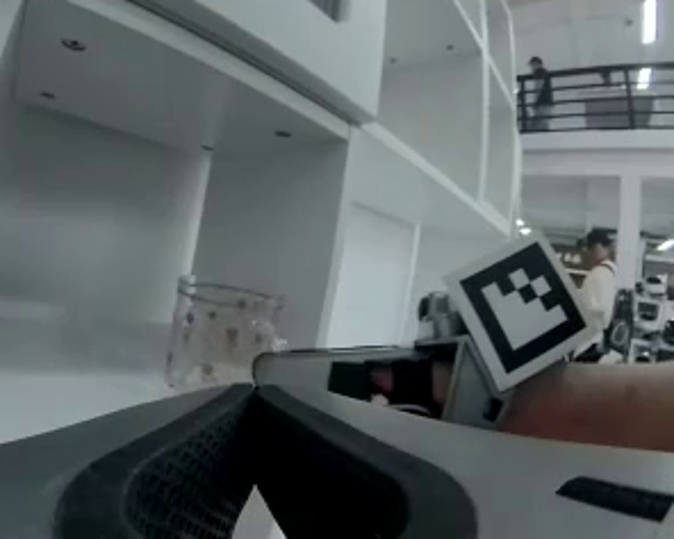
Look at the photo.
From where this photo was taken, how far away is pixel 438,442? 7.4 cm
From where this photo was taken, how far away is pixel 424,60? 65.8 cm
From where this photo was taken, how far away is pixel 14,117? 22.6 cm
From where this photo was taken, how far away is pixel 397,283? 94.7 cm
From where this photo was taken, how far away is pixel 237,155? 37.3 cm
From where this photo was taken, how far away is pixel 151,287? 39.5 cm
